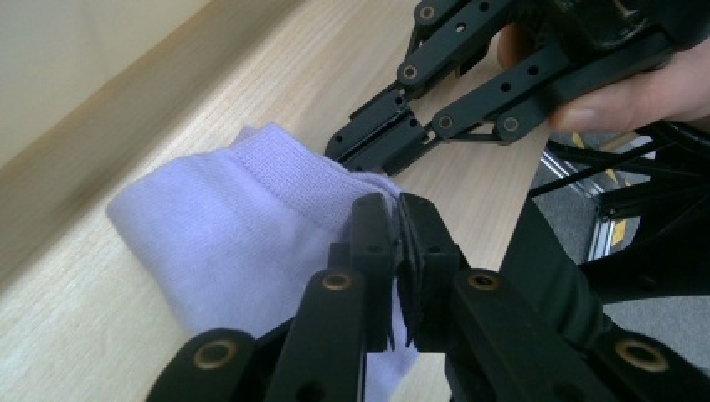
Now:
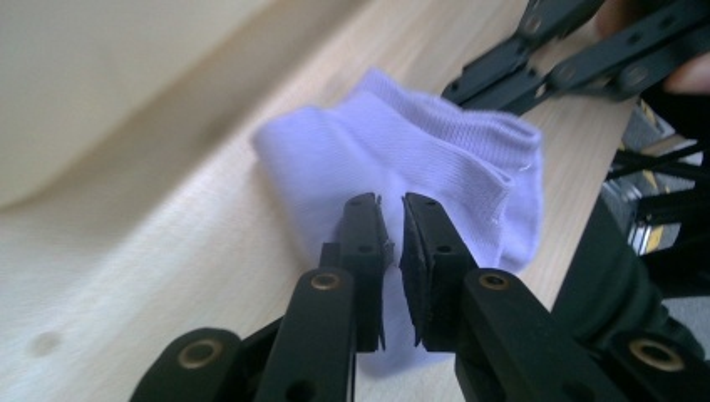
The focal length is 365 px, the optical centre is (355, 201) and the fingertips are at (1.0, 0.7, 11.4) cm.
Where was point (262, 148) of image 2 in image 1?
[120, 216]
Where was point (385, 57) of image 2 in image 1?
[275, 107]
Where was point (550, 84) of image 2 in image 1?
[435, 131]
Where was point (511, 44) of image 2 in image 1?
[392, 93]
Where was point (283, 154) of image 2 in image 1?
[146, 220]
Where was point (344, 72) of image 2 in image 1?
[226, 128]
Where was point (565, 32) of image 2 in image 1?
[459, 70]
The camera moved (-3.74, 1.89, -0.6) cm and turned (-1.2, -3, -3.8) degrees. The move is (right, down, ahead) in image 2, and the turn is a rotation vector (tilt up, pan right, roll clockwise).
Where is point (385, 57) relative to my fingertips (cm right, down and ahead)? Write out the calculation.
In image 1: (275, 107)
Lens distortion: small
Without the rotation = (275, 107) rotated by (1.2, 3, 3.8) degrees = (301, 95)
Shift in x = 301 - 385 = -84 px
Pixels from centre = 301 - 355 = -54 px
Depth = (focal length × move right - pixels from centre × move ahead) / shift = (365 × (-3.74) - (-54) × (-0.6)) / (-84) = (-1365.1 - 32.4) / (-84) = -1397.5 / (-84) = 16.6 cm
Right of the camera = (x - centre x) × depth / focal length = (385 - 355) × 16.6 / 365 = 1.4 cm
Down from the camera = (y - centre y) × depth / focal length = (57 - 201) × 16.6 / 365 = -6.5 cm
From the fingertips = (right, down, depth) - fingertips = (1.4, -6.5, 16.6) - (1.0, 0.7, 11.4) = (0.4, -7.2, 5.2) cm
Between the fingers? no
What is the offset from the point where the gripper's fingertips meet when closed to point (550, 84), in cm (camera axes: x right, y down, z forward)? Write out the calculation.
In image 1: (435, 131)
Lens distortion: small
Without the rotation = (435, 131) rotated by (1.2, 3, 3.8) degrees = (460, 128)
Shift in x = 460 - 550 = -90 px
Pixels from centre = 460 - 355 = 105 px
Depth = (focal length × move right - pixels from centre × move ahead) / shift = (365 × (-3.74) - 105 × (-0.6)) / (-90) = (-1365.1 - (-63)) / (-90) = -1302.1 / (-90) = 14.5 cm
Right of the camera = (x - centre x) × depth / focal length = (550 - 355) × 14.5 / 365 = 7.7 cm
Down from the camera = (y - centre y) × depth / focal length = (84 - 201) × 14.5 / 365 = -4.6 cm
From the fingertips = (right, down, depth) - fingertips = (7.7, -4.6, 14.5) - (1.0, 0.7, 11.4) = (6.7, -5.3, 3.1) cm
Between the fingers? no
